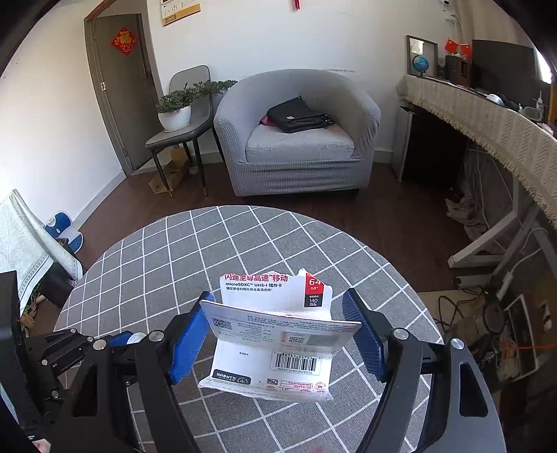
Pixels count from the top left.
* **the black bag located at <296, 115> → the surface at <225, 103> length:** 37.4 centimetres
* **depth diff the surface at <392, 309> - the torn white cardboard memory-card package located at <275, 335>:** 6.4 centimetres
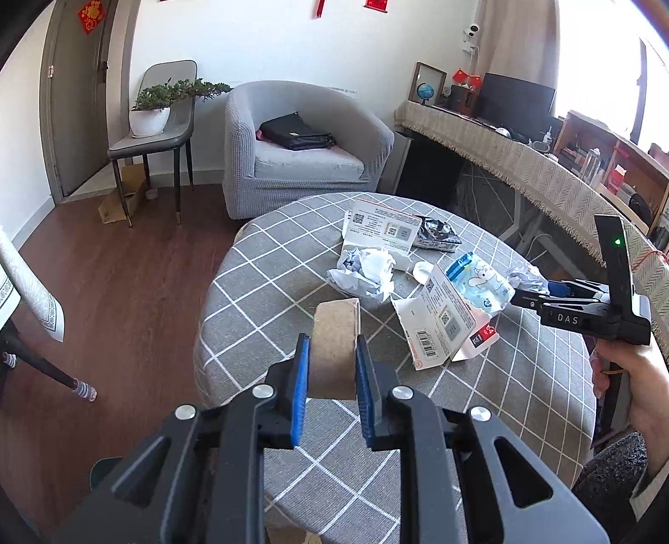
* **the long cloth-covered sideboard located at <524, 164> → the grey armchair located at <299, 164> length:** 89.2 centimetres
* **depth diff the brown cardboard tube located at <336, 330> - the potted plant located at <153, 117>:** -71.8 centimetres
